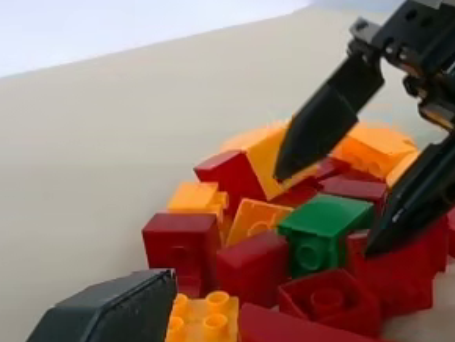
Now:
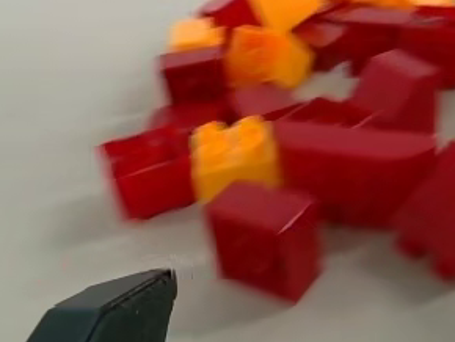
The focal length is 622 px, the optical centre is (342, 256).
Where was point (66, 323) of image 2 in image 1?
on the gripper
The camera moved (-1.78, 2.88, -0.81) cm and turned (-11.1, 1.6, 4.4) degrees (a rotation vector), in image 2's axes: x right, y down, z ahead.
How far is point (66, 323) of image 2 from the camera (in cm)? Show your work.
In image 1: it moves with the camera, so can't triangulate
Depth by eye ≈ 7.2 cm
